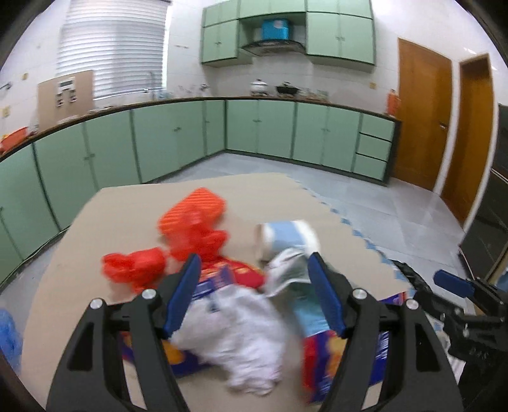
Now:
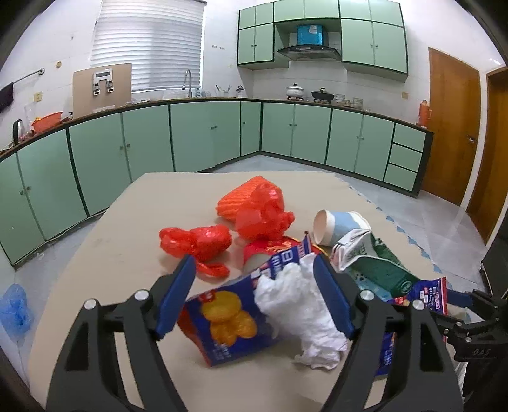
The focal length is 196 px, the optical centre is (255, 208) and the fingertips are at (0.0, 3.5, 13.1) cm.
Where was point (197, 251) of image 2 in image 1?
[135, 276]
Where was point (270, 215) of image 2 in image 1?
[195, 239]
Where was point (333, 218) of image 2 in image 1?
[273, 233]
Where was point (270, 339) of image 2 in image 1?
[198, 364]
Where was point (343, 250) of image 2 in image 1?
[275, 273]
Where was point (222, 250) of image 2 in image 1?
[159, 273]
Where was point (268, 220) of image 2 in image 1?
[194, 244]
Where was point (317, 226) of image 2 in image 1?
[258, 240]
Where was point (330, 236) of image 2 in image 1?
[270, 252]
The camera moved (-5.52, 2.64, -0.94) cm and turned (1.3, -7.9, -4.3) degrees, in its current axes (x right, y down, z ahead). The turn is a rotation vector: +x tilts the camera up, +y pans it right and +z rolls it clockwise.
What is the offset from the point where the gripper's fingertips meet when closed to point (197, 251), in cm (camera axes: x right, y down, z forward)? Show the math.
Same point in image 1: (135, 276)
Lens distortion: too large to triangulate
Depth ≈ 22.1 cm
Right of the camera ≈ -6.9 cm
Down from the camera ≈ 5.2 cm
Offset = (right, down, depth) − fingertips = (-6.9, 5.2, 22.1) − (0.0, 3.5, 13.1) = (-6.9, 1.7, 9.0) cm
Between the fingers? no
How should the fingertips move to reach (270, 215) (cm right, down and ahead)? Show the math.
Same point in image 1: (195, 239)
Lens distortion: small
With the camera's turn undone = (195, 239) rotated by (-1.3, 7.9, 4.3) degrees = (221, 239)
Shift in x = 221 − 270 = -49 px
Pixels from centre = 221 − 255 = -34 px
Depth = (focal length × move right − pixels from centre × move ahead) ÷ shift = (196 × (-5.52) − (-34) × (-0.94)) ÷ (-49) = (-1081.92 − 31.96) ÷ (-49) = -1113.88 ÷ (-49) = 22.7 cm
Right of the camera = (x − centre x) × depth ÷ focal length = (270 − 255) × 22.7 ÷ 196 = 1.7 cm
Down from the camera = (y − centre y) × depth ÷ focal length = (215 − 208) × 22.7 ÷ 196 = 0.8 cm
Offset = (right, down, depth) − fingertips = (1.7, 0.8, 22.7) − (0.0, 3.5, 13.1) = (1.7, -2.7, 9.6) cm
Between the fingers? no
